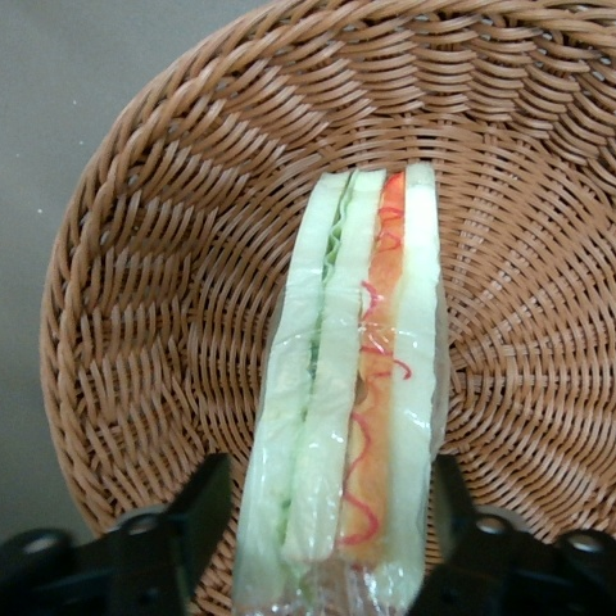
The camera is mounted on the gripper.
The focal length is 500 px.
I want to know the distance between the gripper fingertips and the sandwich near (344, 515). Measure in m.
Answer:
0.039
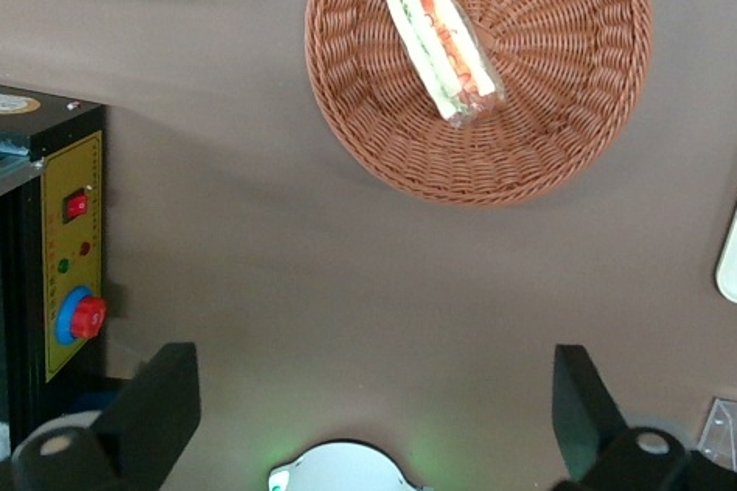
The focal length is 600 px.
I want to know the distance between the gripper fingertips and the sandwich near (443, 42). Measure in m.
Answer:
0.344
